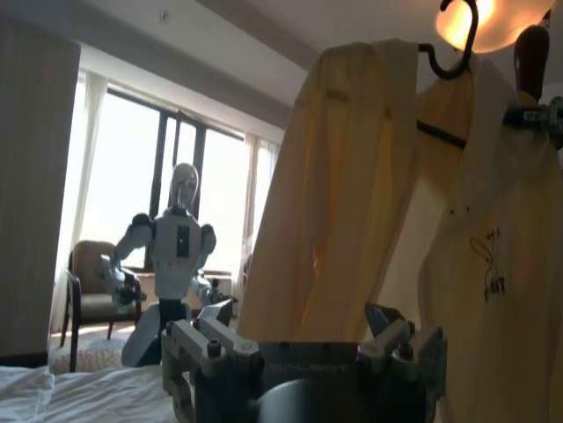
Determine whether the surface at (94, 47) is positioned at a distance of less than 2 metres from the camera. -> No.
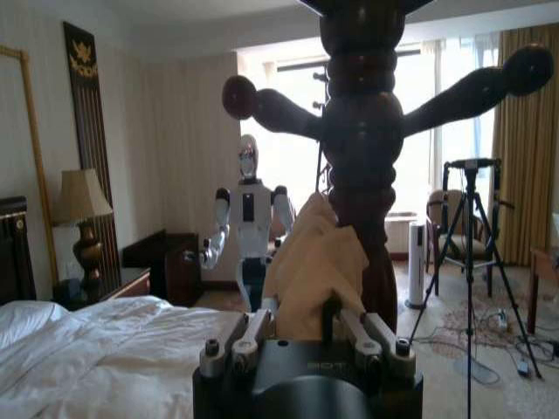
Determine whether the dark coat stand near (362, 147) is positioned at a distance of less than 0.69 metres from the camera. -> Yes.
